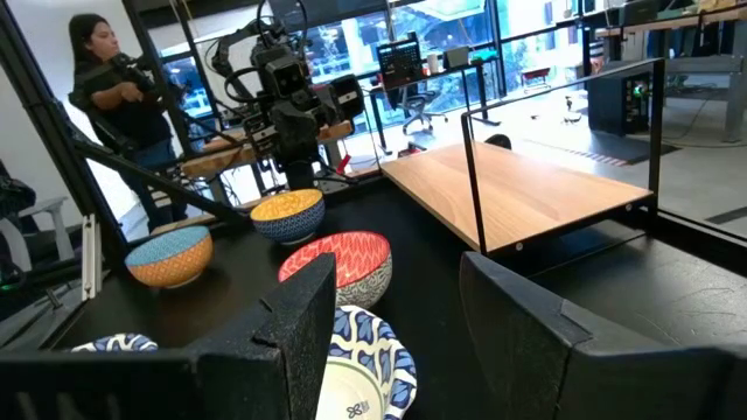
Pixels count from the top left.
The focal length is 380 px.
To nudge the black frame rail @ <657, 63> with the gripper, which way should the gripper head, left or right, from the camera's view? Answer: right
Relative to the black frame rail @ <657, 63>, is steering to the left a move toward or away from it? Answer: away from
